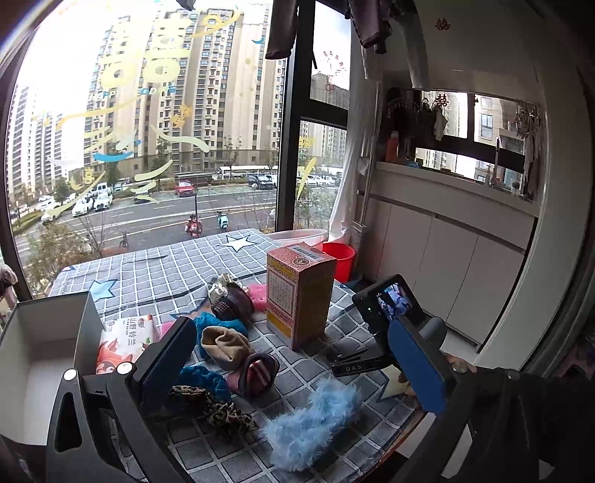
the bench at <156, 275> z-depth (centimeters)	53.0
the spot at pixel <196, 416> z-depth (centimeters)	22.6
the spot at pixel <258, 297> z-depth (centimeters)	46.8
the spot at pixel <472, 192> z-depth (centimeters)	86.4
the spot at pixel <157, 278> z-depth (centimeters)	51.7
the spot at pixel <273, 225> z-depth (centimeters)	144.2
